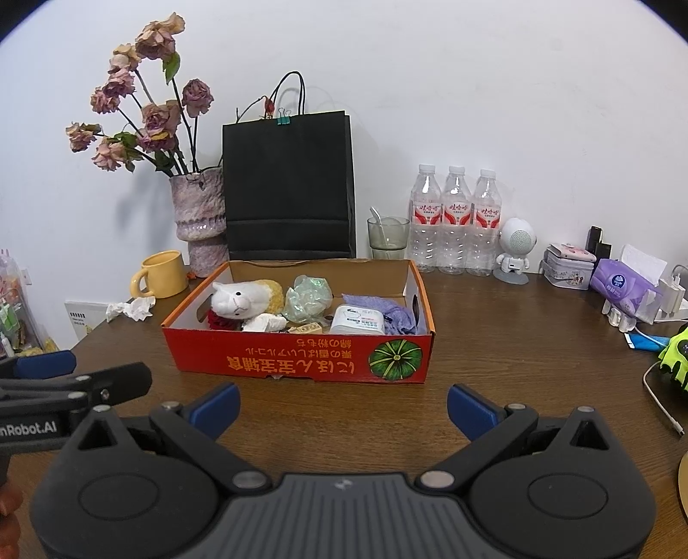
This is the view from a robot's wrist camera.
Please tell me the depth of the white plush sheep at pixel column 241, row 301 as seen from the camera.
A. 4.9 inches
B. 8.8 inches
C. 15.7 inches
C
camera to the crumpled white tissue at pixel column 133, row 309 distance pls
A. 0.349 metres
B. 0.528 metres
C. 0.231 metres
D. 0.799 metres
B
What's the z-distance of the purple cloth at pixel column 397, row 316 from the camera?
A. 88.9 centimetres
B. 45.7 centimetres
B
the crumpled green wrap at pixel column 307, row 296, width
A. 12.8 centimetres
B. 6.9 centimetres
B
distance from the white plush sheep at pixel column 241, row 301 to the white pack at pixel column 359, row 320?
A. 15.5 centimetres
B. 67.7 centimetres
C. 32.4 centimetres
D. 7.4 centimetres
A
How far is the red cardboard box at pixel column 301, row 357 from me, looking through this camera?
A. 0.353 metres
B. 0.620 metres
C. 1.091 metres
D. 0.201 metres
A
